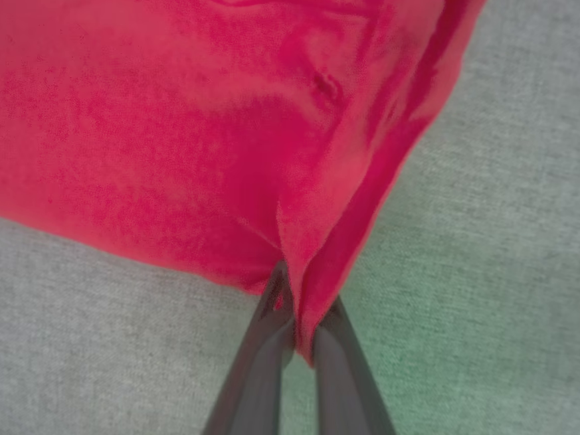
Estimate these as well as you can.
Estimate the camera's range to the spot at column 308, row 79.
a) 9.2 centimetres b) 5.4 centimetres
a) 9.2 centimetres
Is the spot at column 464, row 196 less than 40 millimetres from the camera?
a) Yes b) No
b) No
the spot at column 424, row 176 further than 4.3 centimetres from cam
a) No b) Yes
b) Yes
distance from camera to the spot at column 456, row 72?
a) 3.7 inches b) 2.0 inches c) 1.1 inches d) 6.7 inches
a) 3.7 inches
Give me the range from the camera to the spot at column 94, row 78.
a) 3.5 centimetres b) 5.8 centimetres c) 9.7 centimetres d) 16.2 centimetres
c) 9.7 centimetres
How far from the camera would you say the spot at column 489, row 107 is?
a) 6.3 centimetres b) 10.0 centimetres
b) 10.0 centimetres
